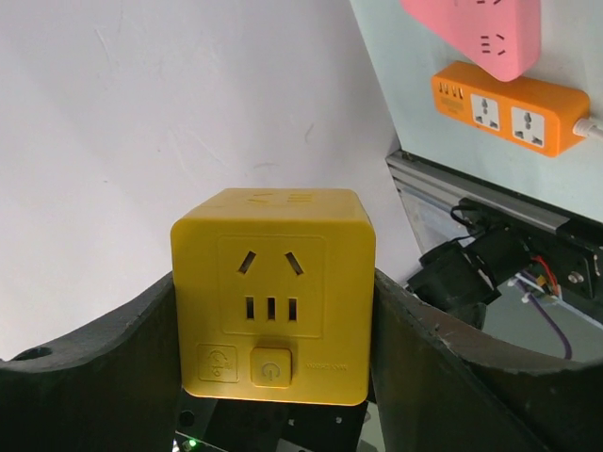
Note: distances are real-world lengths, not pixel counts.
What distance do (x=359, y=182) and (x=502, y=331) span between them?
0.374 meters

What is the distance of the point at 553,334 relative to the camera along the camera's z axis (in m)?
0.587

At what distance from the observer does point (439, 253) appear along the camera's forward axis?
0.508m

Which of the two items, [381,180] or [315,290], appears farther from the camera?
[381,180]

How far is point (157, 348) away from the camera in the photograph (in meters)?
0.097

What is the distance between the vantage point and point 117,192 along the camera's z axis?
0.643 meters

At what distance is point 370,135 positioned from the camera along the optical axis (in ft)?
2.510

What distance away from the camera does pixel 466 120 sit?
44.0 cm

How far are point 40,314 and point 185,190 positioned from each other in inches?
12.97

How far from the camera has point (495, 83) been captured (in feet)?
1.283

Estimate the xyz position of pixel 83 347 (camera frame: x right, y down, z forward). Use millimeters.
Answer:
(-41, 23, 73)

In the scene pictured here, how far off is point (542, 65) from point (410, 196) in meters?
0.425

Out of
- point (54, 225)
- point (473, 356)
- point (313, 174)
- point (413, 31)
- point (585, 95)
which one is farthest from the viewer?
point (313, 174)

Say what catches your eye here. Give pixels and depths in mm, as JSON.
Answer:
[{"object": "pink triangular socket", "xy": [480, 32], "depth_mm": 350}, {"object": "cube", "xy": [272, 297], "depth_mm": 119}]

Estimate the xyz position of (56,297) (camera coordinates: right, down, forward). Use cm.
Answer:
(-42.1, 12.2, 66.8)

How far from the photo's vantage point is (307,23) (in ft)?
2.139

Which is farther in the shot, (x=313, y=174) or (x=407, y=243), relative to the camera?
(x=407, y=243)
